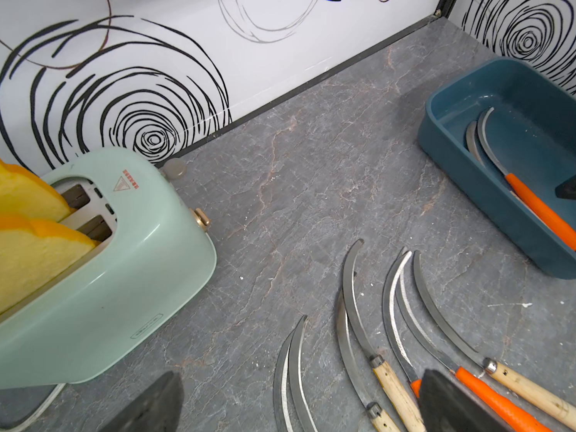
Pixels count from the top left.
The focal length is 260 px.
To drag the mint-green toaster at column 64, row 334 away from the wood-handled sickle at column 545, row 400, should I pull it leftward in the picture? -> yes
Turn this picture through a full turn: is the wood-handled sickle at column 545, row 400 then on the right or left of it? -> right
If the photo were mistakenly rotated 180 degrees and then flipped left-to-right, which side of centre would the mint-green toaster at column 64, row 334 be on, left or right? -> left
